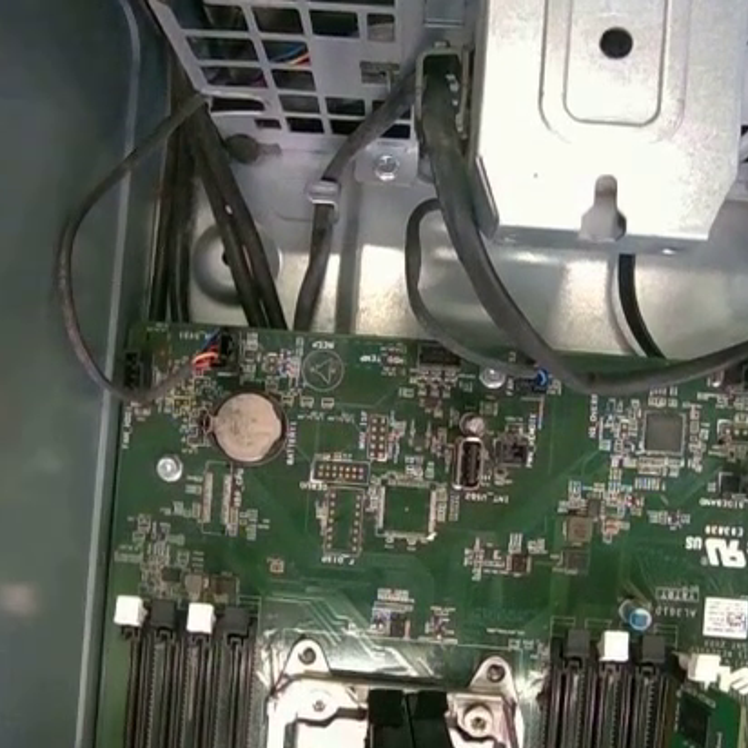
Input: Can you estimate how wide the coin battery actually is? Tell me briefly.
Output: The true width of the coin battery is 2.0 centimetres.
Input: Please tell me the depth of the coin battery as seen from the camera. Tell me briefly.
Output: Along the camera's viewing axis, the coin battery is 21.1 centimetres out.
